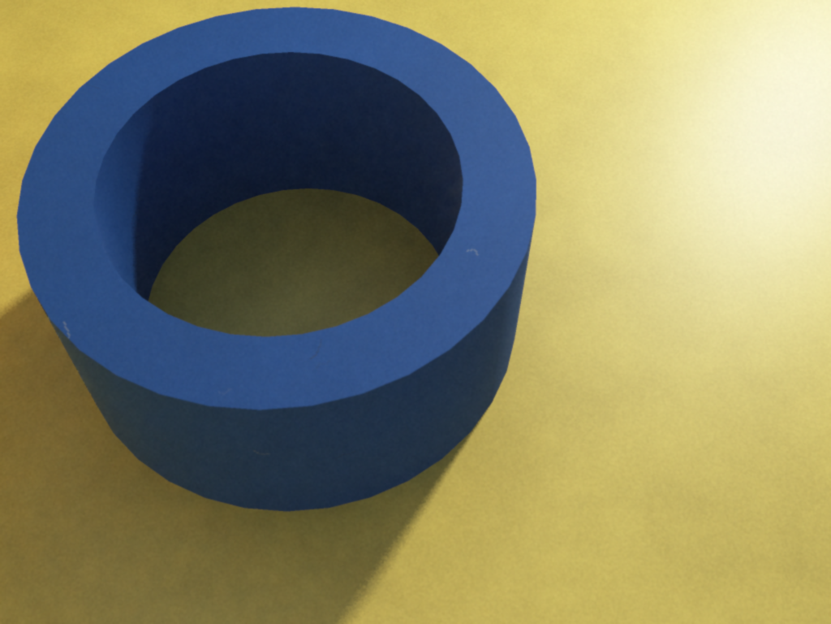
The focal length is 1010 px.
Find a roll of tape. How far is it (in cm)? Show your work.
Location: (245, 140)
Edges: (177, 28), (423, 470)
Apparent size = sqrt((423 - 177)**2 + (470 - 28)**2) = 506 px
True size ~ 11.6 cm
Depth = focal length * true size / apparent size = 1010 * 11.6 / 506 = 23.2 cm
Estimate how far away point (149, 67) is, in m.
0.226
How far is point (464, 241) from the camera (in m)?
0.200
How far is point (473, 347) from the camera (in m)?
0.196
